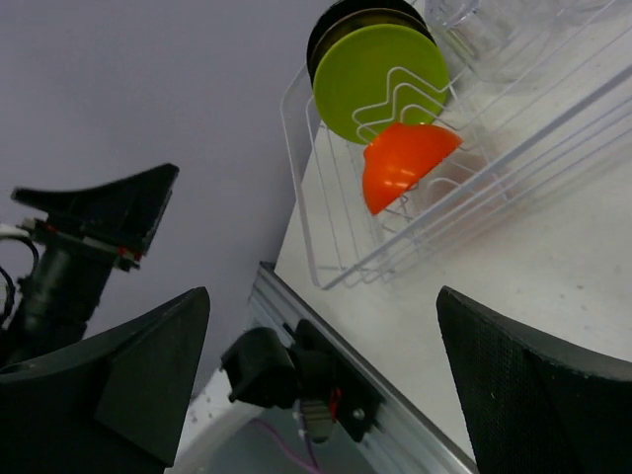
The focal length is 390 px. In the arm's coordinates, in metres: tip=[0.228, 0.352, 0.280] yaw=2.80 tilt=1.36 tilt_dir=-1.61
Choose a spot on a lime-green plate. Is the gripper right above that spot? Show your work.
Lime-green plate: pixel (350, 79)
Spot straight below the gripper: (606, 329)
Gap right in the picture ≈ -0.149 m
Gap up in the picture ≈ 0.279 m
Picture right, in the arm's axes = (cos(yaw), sin(yaw)) = (cos(2.80), sin(2.80)) = (-0.942, 0.335)
Picture up, in the arm's axes = (-sin(yaw), cos(yaw)) = (-0.335, -0.942)
Move = gap right × picture right + gap up × picture up = -0.149 × (-0.942, 0.335) + 0.279 × (-0.335, -0.942) = (0.047, -0.313) m
Target = tip + move = (0.228, 0.352) + (0.047, -0.313) = (0.275, 0.039) m
Length of the move = √(0.047² + (-0.313)²) = 0.317 m
Lined up (within 0.02 m)? 0.317 ≥ 0.02, so no
